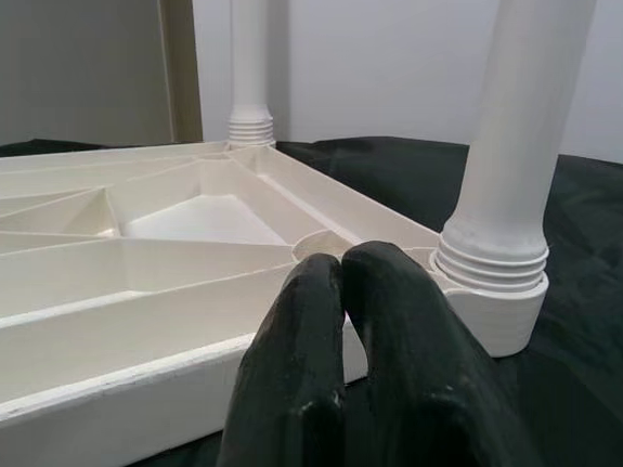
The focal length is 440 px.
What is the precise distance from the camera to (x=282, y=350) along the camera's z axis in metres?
0.06

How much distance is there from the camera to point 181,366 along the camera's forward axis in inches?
5.72

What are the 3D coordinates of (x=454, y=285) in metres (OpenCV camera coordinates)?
(0.066, 0.024, 0.202)

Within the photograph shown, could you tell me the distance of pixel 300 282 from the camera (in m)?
0.08

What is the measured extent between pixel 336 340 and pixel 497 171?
0.495 ft

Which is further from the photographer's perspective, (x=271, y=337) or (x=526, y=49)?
(x=526, y=49)

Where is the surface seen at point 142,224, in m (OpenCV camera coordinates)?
(-0.133, -0.007, 0.339)

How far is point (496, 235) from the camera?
7.69 inches

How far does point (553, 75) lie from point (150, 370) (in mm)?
186

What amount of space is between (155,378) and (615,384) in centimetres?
19.5

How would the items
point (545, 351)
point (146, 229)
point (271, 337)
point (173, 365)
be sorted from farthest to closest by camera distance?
1. point (146, 229)
2. point (545, 351)
3. point (173, 365)
4. point (271, 337)

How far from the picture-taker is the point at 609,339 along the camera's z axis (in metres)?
0.23

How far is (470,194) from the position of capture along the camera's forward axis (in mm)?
200

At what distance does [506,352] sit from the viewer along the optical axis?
20.8cm

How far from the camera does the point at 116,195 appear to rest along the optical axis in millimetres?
324

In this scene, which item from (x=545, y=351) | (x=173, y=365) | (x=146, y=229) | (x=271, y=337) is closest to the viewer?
(x=271, y=337)

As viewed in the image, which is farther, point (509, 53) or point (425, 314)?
point (509, 53)

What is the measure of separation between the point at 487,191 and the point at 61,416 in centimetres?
18.2

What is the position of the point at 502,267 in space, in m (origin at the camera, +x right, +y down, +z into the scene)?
(0.085, 0.015, 0.195)

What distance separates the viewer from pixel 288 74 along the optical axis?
513 millimetres

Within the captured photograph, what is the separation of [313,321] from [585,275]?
0.28 m

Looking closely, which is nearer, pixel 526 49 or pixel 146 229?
pixel 526 49

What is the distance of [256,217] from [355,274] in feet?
0.94
